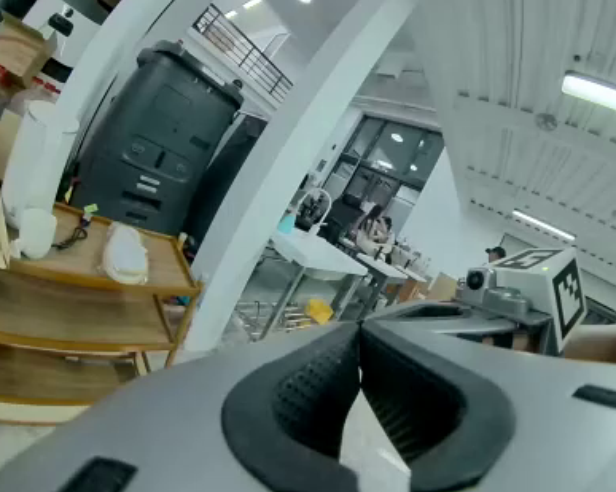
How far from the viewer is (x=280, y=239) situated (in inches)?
49.23

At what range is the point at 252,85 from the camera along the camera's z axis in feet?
16.311

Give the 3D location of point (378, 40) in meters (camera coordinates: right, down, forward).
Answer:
(0.343, -1.141, 1.000)

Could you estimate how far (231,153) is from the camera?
150.6cm

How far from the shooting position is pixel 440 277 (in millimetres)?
4872

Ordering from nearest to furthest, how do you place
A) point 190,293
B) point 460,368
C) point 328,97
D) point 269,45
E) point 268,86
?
point 460,368
point 190,293
point 328,97
point 269,45
point 268,86

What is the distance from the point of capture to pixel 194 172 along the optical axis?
121.5 cm

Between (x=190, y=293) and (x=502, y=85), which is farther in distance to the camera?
(x=502, y=85)

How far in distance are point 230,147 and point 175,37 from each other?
121.6cm

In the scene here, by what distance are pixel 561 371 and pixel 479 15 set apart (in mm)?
2317

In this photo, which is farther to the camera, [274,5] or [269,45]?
[269,45]

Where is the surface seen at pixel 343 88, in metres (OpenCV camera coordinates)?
(0.153, -0.804, 1.056)

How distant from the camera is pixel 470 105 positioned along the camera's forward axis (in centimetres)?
203.1

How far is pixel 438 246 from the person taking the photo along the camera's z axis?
5.187 meters

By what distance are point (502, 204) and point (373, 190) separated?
319.2 centimetres

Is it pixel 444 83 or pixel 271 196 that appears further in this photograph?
pixel 444 83

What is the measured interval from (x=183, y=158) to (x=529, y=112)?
2.988 metres

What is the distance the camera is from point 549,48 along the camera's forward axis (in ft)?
2.685

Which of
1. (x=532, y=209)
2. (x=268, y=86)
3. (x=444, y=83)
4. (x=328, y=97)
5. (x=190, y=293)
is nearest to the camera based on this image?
(x=190, y=293)

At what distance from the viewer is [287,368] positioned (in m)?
0.080

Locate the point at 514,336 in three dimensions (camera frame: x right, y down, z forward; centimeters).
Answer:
(14.7, 7.4, 13.3)

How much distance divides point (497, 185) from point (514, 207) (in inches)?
33.05

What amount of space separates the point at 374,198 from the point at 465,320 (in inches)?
242.88
